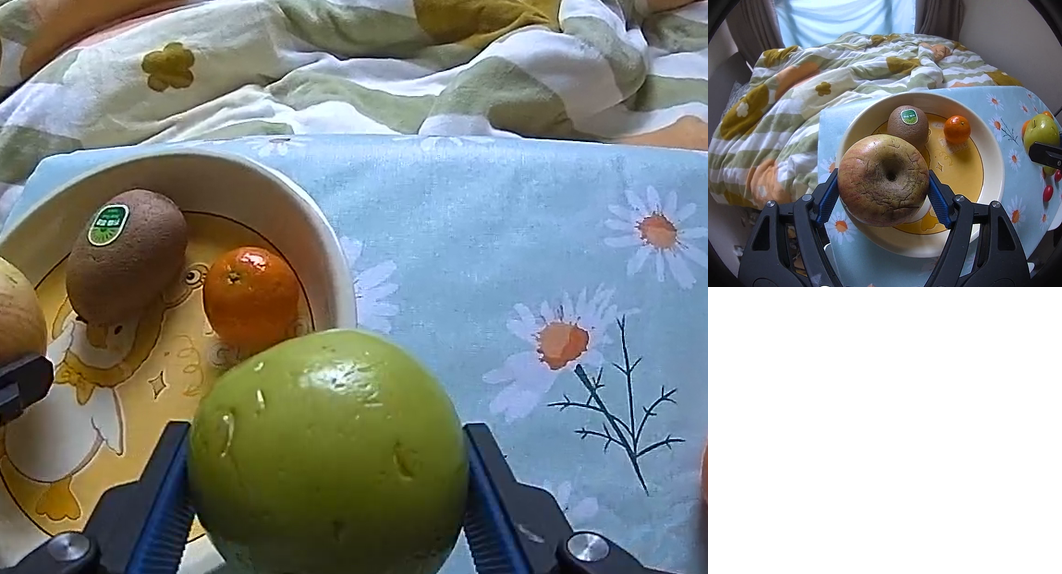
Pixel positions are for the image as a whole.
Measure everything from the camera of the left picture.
| sensor-to-flowered quilt near (369, 16) distance | 0.60 m |
| the light blue daisy cloth near (646, 329) → the flowered quilt near (369, 16) length | 0.52 m |
| more distant of the green apple near (327, 472) / the light blue daisy cloth near (646, 329) | the light blue daisy cloth |
| farther item, pixel (654, 208) vs pixel (599, 443) | pixel (654, 208) |
| lens-to-pixel (55, 107) distance | 0.60 m |
